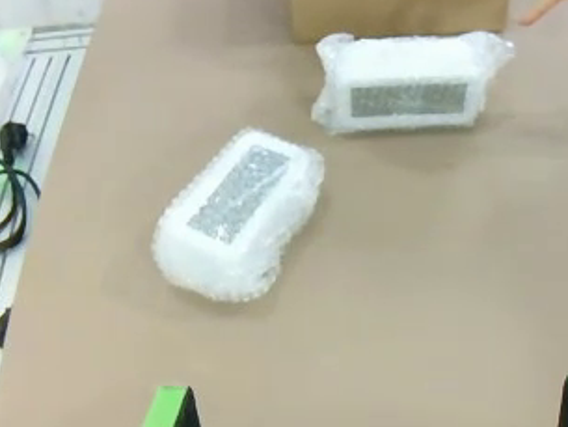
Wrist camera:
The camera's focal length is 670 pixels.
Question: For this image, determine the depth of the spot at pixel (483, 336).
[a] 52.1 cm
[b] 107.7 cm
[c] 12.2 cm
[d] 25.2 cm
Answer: a

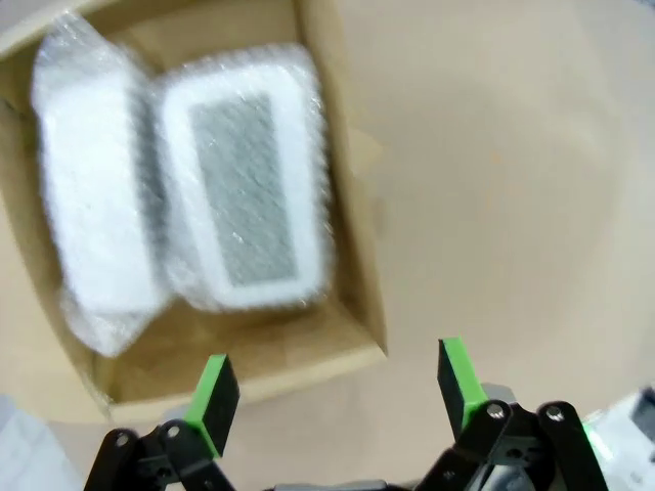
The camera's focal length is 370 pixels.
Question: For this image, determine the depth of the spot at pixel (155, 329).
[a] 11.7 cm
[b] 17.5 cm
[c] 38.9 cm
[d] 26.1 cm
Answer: d

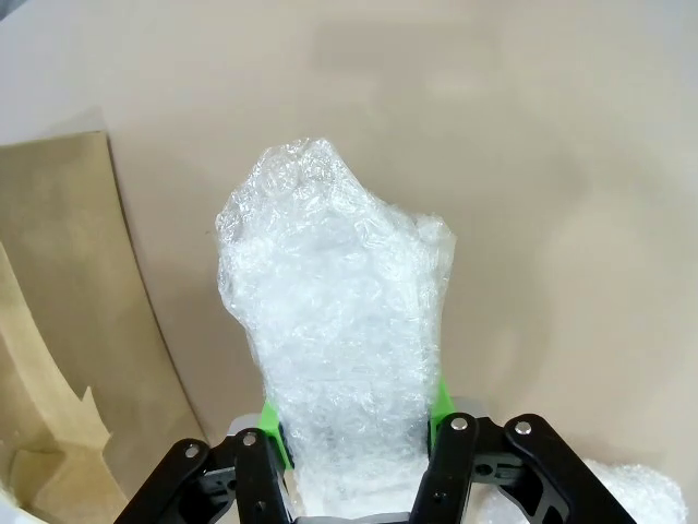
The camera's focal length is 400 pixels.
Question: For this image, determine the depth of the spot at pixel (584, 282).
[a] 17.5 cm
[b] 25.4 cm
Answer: a

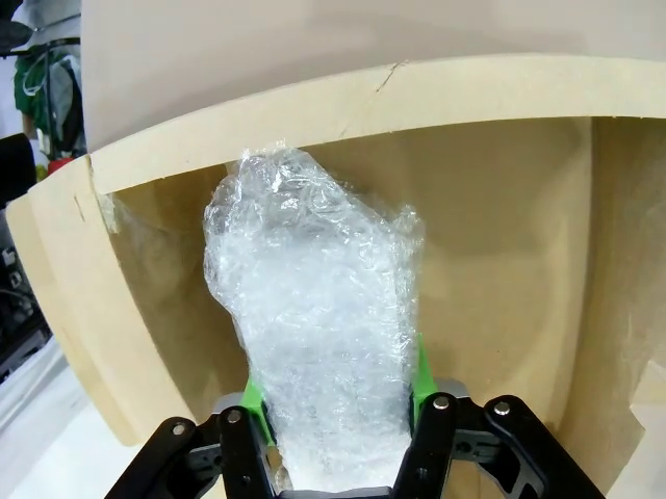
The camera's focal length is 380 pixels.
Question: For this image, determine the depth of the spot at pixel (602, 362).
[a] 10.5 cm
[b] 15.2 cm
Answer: b

